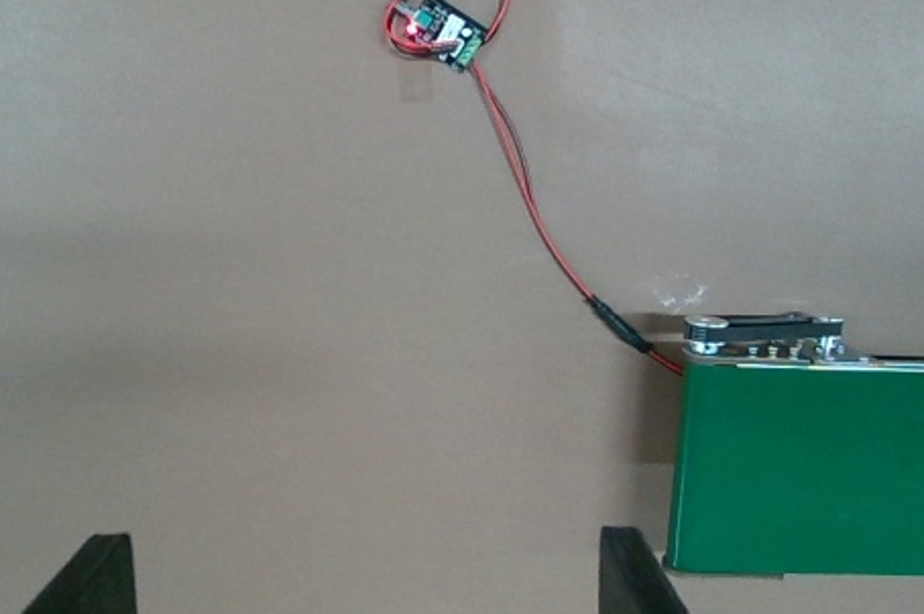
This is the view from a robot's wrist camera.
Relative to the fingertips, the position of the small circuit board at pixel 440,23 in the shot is higher.
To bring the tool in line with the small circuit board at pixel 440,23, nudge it right.
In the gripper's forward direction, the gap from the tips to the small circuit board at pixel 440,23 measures 39 cm.
